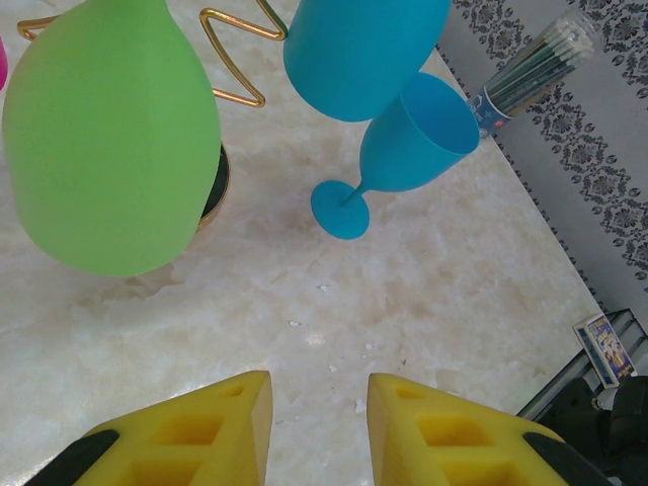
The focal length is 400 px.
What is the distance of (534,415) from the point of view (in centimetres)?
45.3

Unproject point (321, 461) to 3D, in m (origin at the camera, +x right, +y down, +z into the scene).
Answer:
(0.003, 0.179, 0.330)

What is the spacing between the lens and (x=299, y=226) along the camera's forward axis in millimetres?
418

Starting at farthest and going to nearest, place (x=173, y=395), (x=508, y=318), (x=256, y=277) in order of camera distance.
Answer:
1. (x=508, y=318)
2. (x=256, y=277)
3. (x=173, y=395)

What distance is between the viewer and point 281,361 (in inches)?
13.80

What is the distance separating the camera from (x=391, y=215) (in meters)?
0.485

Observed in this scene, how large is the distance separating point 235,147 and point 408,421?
395 millimetres

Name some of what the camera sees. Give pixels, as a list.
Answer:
- green glass (111, 142)

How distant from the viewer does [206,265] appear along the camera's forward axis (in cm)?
35.5

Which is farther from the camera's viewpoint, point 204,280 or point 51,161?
point 204,280

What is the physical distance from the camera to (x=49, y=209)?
0.144 m

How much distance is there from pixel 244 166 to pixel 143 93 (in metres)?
0.307

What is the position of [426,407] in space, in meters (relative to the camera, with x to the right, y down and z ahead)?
(0.020, 0.029, 0.072)

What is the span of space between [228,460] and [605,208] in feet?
2.444

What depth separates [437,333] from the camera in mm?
442

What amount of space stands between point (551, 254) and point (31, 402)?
654 mm

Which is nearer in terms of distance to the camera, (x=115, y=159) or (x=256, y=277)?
(x=115, y=159)

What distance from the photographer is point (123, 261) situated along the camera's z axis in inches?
6.74
